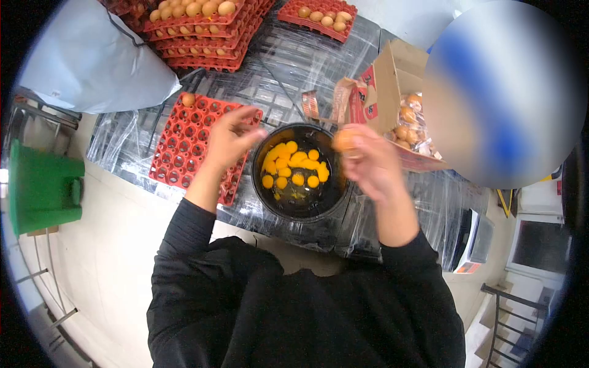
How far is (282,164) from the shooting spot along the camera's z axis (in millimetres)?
529

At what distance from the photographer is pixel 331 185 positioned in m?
0.54

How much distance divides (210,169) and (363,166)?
0.762ft

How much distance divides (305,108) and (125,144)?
661 mm

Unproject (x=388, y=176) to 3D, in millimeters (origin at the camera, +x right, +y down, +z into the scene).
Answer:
(126, -14, 214)

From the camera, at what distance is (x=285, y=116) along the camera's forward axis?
0.56 meters

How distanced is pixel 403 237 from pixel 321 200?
0.30 m

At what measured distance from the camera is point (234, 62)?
491 millimetres

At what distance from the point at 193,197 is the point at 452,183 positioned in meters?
1.01

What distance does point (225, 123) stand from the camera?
0.28 meters

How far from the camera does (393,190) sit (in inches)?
8.67

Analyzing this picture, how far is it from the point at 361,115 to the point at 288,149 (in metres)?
0.23

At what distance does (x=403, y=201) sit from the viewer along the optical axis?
0.740 feet

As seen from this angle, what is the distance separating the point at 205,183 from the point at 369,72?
42.7 cm

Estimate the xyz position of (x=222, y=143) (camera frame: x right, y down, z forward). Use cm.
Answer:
(-10.5, -7.0, 28.4)

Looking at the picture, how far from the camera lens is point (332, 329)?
297mm

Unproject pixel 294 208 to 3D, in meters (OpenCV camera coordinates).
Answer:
(0.016, 0.057, 0.525)

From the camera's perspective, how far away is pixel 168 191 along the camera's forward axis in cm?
50.2
